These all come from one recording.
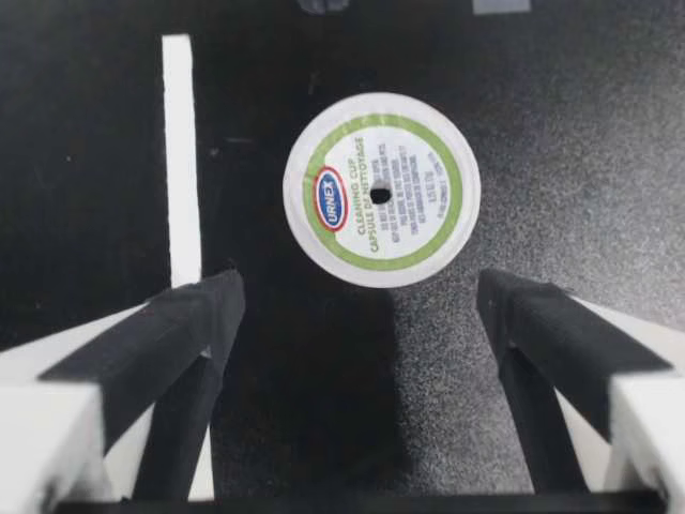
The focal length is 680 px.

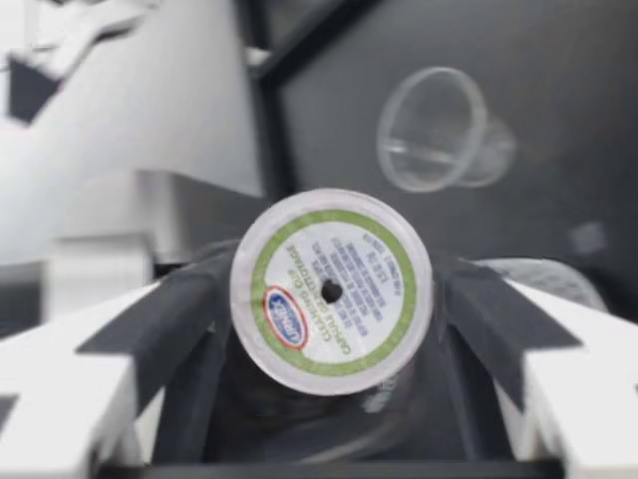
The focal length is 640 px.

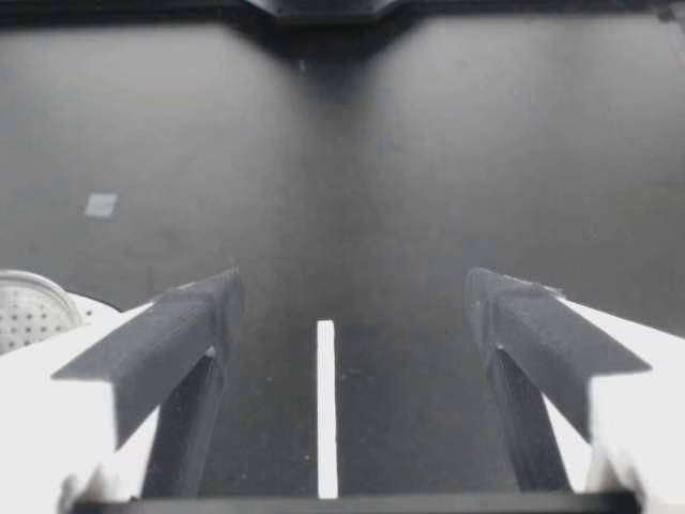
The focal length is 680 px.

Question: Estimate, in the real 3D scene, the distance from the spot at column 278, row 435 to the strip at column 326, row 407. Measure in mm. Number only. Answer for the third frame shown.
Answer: 32

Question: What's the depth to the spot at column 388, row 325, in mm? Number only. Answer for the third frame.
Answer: 426

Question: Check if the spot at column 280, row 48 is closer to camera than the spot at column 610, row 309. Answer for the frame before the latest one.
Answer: Nope.

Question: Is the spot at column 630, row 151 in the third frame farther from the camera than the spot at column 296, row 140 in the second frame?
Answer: Nope.

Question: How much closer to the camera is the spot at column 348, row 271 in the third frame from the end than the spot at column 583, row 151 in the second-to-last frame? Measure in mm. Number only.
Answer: 247

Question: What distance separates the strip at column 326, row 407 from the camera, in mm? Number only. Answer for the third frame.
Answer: 395

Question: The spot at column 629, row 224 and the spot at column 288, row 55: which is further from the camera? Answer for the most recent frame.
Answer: spot at column 288, row 55

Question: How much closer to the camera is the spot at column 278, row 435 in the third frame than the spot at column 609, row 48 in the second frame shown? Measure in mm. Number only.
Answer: 60

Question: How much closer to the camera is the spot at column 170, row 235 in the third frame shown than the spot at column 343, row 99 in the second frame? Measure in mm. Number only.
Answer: 172

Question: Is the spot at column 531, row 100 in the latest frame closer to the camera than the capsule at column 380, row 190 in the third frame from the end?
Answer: Nope.

